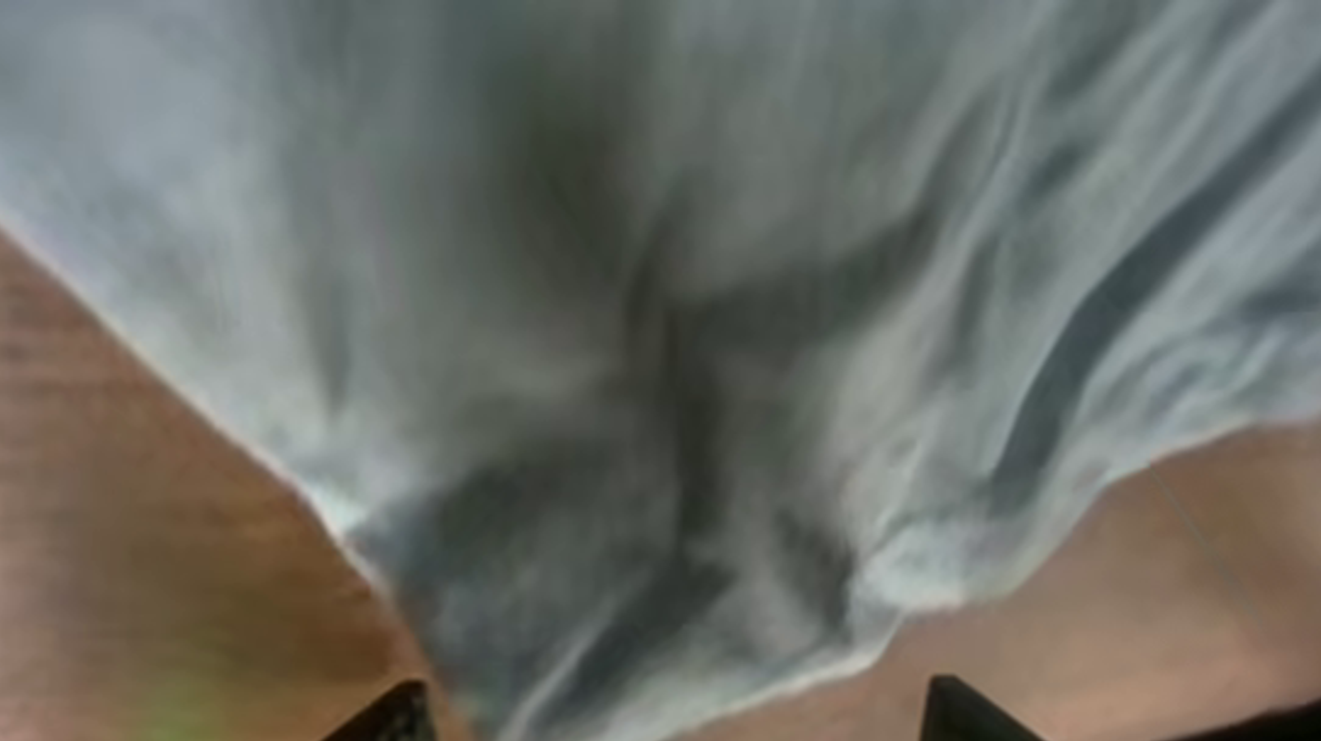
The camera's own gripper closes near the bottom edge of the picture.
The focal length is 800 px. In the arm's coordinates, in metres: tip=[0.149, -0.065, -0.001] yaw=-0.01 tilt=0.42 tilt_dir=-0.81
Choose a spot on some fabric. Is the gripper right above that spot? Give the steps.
Fabric: pixel (700, 303)
Spot straight below the gripper: (646, 619)
Offset right in the image ~ 0.007 m
Offset up in the image ~ 0.049 m
Image right, in the arm's axes = (cos(yaw), sin(yaw)) = (cos(-0.01), sin(-0.01)) = (1.000, -0.010)
Image up, in the arm's axes = (-sin(yaw), cos(yaw)) = (0.010, 1.000)
Move = offset right * image right + offset up * image up = 0.007 * (1.000, -0.010) + 0.049 * (0.010, 1.000) = (0.007, 0.049) m
Target = tip + move = (0.149, -0.065) + (0.007, 0.049) = (0.156, -0.016) m
Distance to move = sqrt(0.007**2 + 0.049**2) = 0.049 m
Lined up (within 0.02 m)? 0.049 >= 0.02, so no
